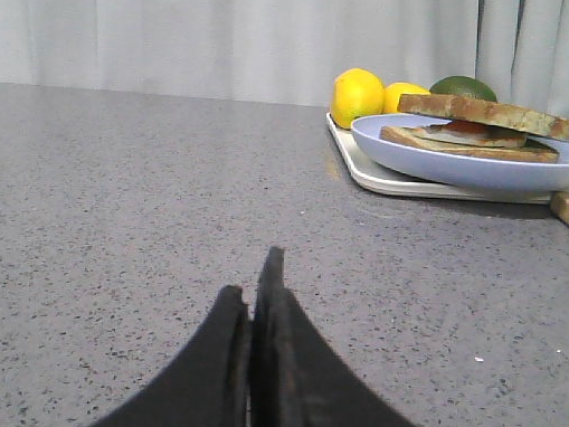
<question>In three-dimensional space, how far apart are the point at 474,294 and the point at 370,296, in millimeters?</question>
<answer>63 millimeters</answer>
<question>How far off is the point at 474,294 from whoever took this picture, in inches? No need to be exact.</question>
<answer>13 inches</answer>
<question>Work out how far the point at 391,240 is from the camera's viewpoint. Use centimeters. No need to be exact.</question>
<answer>38 centimeters</answer>
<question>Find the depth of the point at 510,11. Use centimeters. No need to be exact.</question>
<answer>74 centimeters</answer>
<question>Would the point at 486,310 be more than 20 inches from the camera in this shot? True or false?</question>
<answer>false</answer>
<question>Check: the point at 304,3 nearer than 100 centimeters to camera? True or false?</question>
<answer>true</answer>
